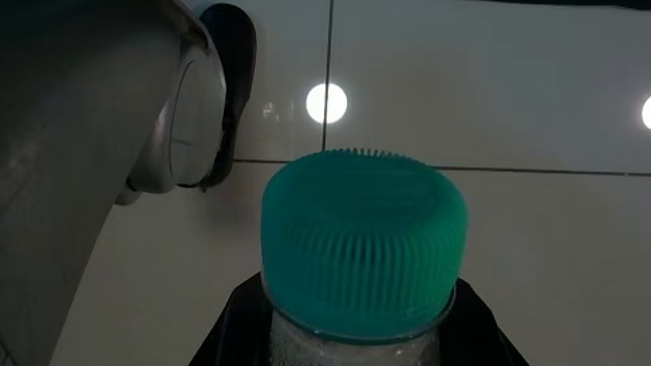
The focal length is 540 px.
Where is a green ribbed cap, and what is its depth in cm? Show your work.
Location: (362, 229)
Opposite edges: (261, 245), (464, 245)
Size in pixels = 464 - 261 = 203 px
Physical size ≈ 2.8 cm
Distance from the camera = focal length · physical size / size in pixels = 540 · 2.8 / 203 = 7.4 cm
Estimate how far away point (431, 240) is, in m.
0.069
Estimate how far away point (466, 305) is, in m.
0.080
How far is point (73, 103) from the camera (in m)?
0.127
